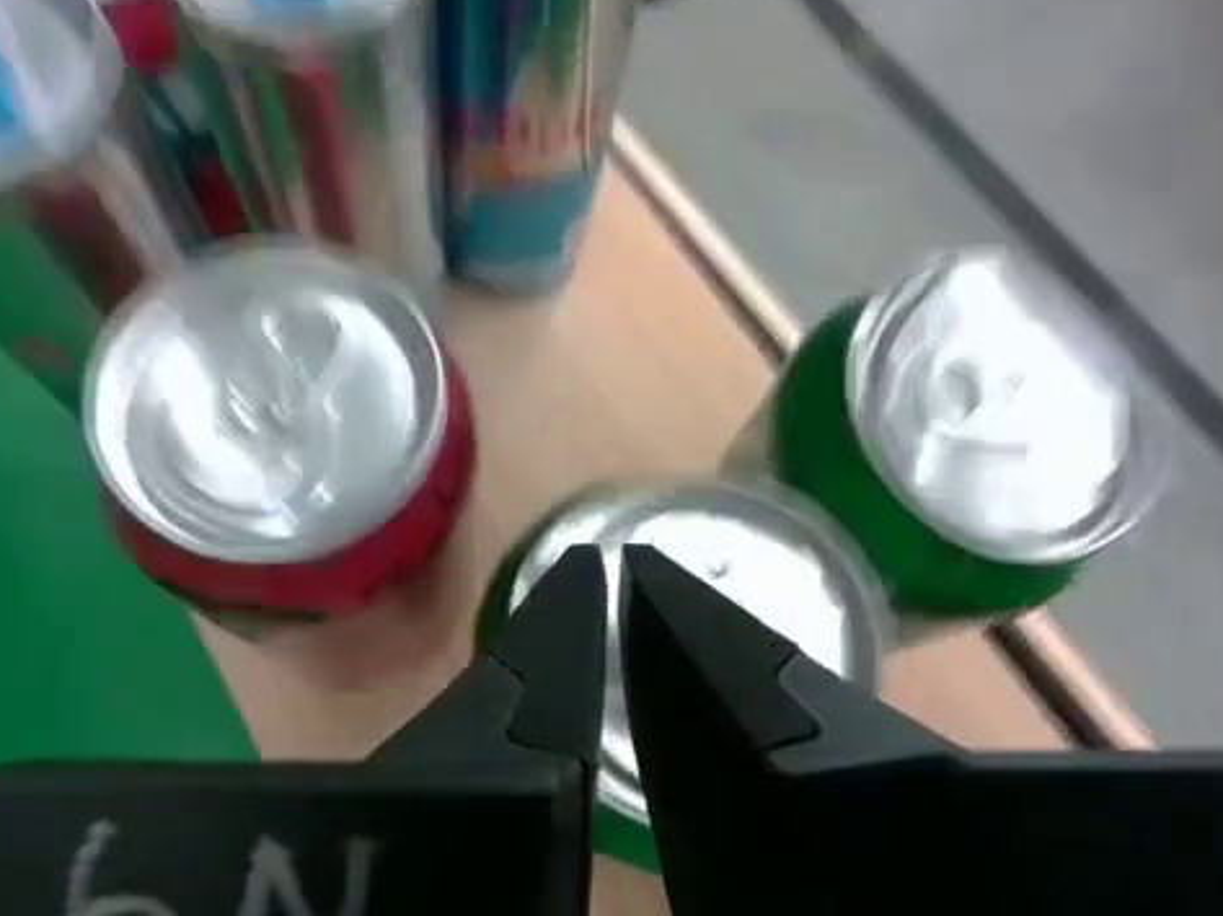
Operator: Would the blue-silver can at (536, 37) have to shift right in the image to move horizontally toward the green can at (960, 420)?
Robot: yes
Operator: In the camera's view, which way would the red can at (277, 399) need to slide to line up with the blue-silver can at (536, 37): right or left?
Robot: right
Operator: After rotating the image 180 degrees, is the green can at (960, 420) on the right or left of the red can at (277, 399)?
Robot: left
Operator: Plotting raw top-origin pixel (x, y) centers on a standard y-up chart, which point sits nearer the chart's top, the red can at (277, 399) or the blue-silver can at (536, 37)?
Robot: the red can
